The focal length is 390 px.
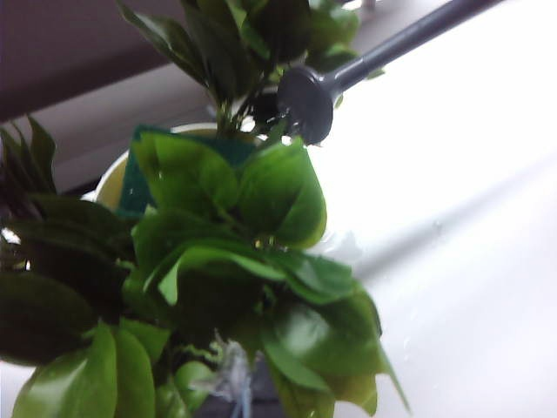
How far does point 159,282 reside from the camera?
0.496 ft

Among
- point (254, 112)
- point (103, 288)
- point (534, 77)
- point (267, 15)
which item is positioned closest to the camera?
point (103, 288)

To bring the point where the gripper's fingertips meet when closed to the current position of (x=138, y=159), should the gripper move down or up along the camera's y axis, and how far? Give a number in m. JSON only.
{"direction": "up", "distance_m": 0.060}

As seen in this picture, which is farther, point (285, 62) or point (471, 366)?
point (471, 366)

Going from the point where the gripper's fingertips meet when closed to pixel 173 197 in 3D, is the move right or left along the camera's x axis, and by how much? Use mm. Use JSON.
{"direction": "left", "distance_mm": 40}

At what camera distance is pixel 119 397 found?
0.163 meters

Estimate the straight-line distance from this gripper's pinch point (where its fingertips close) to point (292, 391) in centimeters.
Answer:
9.7

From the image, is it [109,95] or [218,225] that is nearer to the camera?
[218,225]

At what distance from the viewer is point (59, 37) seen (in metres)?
0.438

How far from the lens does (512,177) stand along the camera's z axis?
47.2cm

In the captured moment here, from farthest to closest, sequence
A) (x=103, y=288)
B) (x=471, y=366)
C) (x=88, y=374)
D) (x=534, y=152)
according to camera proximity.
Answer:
(x=534, y=152)
(x=471, y=366)
(x=103, y=288)
(x=88, y=374)

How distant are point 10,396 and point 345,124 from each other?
462mm

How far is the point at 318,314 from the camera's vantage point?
0.615 feet

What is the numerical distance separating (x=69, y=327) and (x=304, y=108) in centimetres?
19.9

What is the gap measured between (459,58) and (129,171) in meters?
0.505

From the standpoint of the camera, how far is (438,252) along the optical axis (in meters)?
0.423

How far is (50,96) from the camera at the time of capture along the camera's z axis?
1.573 ft

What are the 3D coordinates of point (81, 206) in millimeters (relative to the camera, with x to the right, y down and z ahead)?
(-100, -2, 195)

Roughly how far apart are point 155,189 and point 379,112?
1.365 feet

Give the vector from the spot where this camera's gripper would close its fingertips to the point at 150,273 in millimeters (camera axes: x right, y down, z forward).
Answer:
(-46, -12, 66)

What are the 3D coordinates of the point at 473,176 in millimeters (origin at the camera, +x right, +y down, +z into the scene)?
(223, -40, 473)

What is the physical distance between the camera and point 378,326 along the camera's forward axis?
18.0 centimetres

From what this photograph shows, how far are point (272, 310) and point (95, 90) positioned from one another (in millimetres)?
432

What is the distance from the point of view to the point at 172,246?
0.525ft

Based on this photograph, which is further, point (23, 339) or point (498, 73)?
point (498, 73)

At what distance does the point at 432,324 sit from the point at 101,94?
46.6cm

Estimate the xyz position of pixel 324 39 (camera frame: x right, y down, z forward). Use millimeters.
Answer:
(26, -116, 269)
